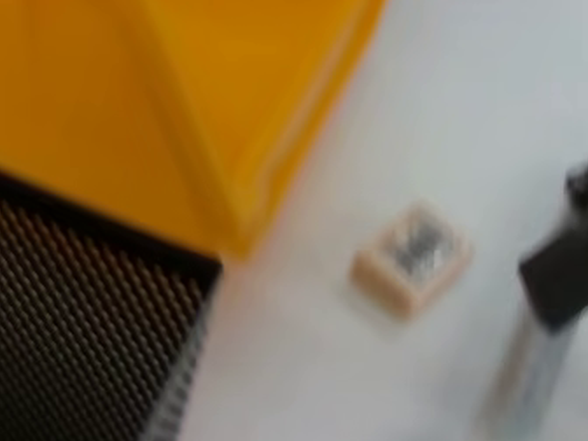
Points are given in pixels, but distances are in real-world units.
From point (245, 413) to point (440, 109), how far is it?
0.468 feet

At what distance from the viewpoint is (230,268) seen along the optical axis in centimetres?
31.6

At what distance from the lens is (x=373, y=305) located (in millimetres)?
318

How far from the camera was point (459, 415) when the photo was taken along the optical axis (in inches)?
11.81

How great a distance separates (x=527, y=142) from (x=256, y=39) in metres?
0.100

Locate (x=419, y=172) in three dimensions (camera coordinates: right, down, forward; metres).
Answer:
(0.041, -0.016, 0.356)

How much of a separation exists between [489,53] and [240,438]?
189mm

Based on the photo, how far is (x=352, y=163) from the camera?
1.154ft

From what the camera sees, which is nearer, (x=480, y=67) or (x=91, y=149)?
(x=91, y=149)

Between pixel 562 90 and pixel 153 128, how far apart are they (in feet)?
0.671

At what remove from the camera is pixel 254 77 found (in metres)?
0.363

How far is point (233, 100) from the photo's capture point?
13.92 inches

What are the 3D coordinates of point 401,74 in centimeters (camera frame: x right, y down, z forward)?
(3.8, -5.2, 38.4)

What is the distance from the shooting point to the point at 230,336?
0.301 m

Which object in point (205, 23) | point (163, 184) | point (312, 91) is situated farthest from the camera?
point (205, 23)

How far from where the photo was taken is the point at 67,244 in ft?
0.608
